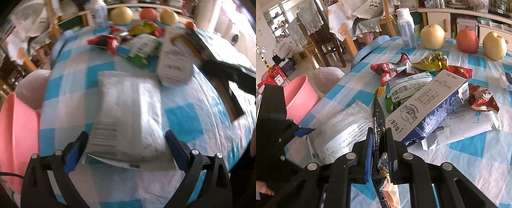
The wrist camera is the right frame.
Estimate the real-world distance between the pink bucket at [302, 95] and the apple at [467, 40]. Use cm. Just the number. 46.7
What's the depth of the pink bucket at [302, 95] in this frame? Use cm. Just the number. 28.5
Could you estimate how far the chair at [323, 37] is from the camera? Use cm. Just the number. 123.1
From this vantage point, how far off is the apple at [467, 40]? Use cm. Just the number. 25.8
depth of the dark snack wrapper at [378, 120]
Use cm. Just the number. 12.3
what is distance of the milk bottle at [407, 29] to the camera
Use cm. Just the number. 32.9
Please give distance of the chair at [323, 37] from the dark snack wrapper at [378, 120]. Use cm. Just the number. 154.1
